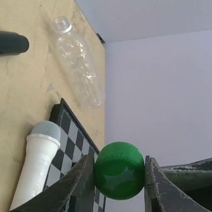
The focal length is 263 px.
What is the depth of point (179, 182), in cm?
17.8
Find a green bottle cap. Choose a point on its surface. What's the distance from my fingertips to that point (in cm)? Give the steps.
Where the fingertips would meet: pixel (118, 162), depth ≈ 14.8 cm
Green bottle cap: pixel (119, 171), depth ≈ 13.3 cm
Forward = object depth − fingertip depth = 13.3 − 14.8 = -1.5 cm
Right of the fingertips ≈ 0.1 cm
Down from the fingertips ≈ 0.2 cm
Distance = √(forward² + right² + down²) = √((-1.5)² + 0.1² + 0.2²) = 1.5 cm
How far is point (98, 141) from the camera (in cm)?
72.6
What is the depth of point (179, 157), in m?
0.746
